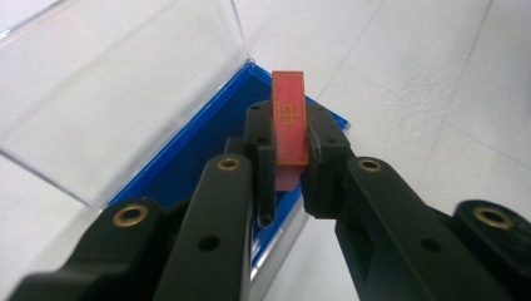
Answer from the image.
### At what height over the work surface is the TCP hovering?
about 2.8 inches

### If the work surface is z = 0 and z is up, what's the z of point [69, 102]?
about 0.0 inches

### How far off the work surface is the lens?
about 6.6 inches

